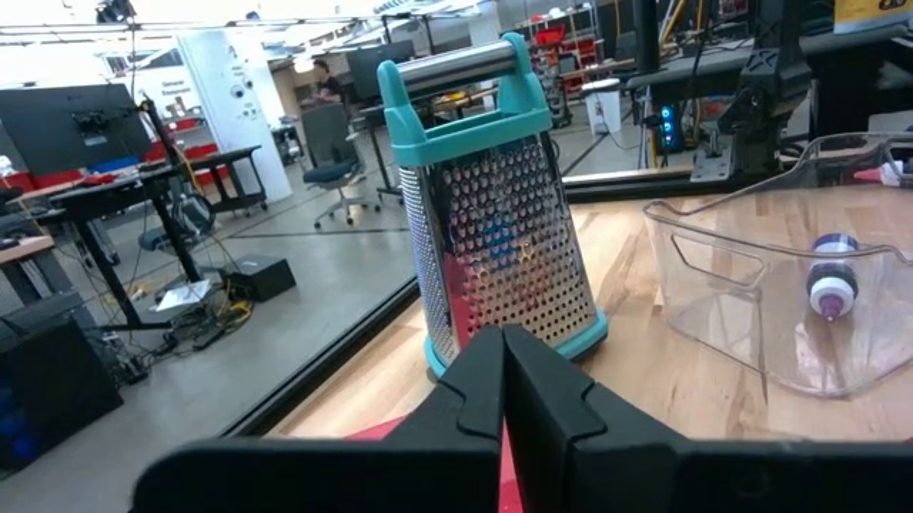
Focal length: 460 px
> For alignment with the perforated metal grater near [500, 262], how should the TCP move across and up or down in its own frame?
Right: 1.8 centimeters, down: 6.0 centimeters.
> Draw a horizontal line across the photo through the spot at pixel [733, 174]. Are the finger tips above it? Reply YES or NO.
NO.
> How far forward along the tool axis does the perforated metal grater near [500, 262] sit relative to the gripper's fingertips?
21.7 centimeters.
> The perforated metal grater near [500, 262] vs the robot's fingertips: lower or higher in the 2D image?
Higher.
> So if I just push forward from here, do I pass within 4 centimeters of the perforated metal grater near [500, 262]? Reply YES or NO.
NO.
